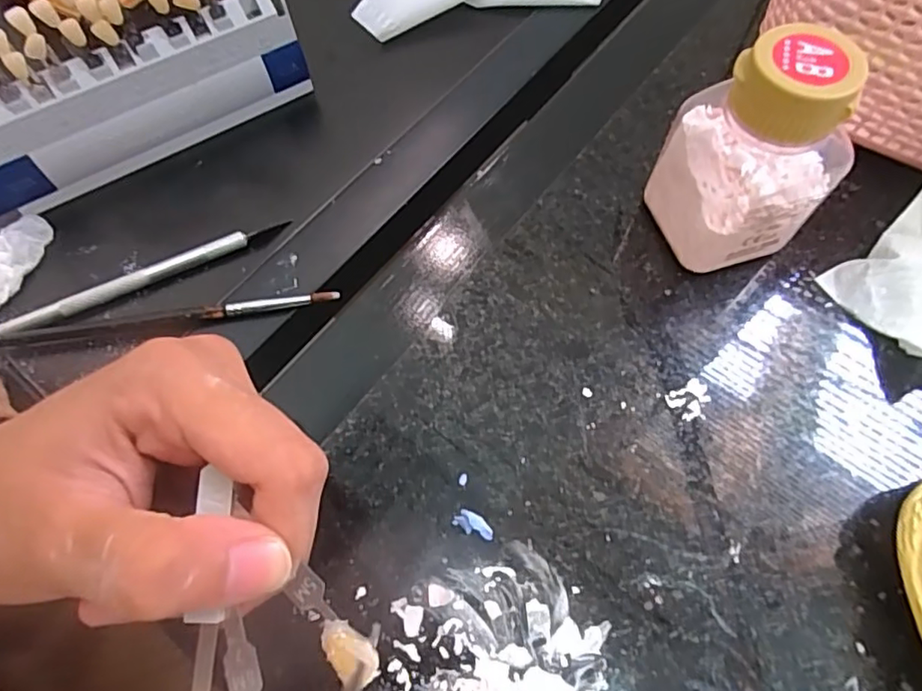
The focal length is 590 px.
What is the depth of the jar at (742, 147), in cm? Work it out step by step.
Edges: (855, 42), (672, 253)
Actual size: about 8.7 cm
Size in pixels = sqrt((855 - 672)^2 + (253 - 42)^2) = 279 px
Depth = focal length * actual size / size in pixels = 590 * 8.7 / 279 = 18.4 cm
